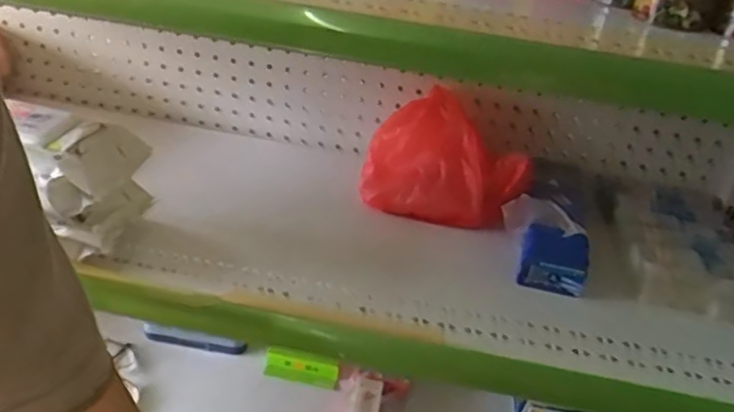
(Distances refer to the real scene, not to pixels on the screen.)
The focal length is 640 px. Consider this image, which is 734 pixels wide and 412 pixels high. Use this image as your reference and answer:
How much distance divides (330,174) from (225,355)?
0.308 m

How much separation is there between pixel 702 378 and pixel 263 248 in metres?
0.436

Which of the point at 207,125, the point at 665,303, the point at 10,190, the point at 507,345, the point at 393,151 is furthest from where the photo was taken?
the point at 207,125

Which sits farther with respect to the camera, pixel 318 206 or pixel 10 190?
pixel 318 206

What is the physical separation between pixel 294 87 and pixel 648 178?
0.490 metres

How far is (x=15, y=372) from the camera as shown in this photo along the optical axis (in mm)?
277

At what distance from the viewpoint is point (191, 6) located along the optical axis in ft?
1.537

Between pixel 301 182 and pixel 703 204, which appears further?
pixel 301 182

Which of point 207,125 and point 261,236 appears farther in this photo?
point 207,125

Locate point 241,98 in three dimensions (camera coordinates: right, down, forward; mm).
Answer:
(-175, -151, 893)

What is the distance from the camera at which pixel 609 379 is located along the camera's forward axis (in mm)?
567

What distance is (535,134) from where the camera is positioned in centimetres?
85.3

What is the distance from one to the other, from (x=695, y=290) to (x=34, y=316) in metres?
0.617

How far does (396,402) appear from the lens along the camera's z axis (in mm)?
893

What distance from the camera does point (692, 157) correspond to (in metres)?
0.826

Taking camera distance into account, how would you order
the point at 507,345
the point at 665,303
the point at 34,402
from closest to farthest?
the point at 34,402
the point at 507,345
the point at 665,303

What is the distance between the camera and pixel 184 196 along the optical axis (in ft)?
3.150

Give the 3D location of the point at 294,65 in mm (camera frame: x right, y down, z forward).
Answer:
(-94, -183, 832)

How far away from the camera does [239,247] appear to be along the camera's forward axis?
66.7 cm

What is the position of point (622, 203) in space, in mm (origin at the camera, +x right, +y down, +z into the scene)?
(317, -4, 793)

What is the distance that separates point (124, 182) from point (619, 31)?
47.6 centimetres

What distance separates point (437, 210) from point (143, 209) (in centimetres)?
32.8

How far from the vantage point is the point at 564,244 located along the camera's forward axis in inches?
26.73
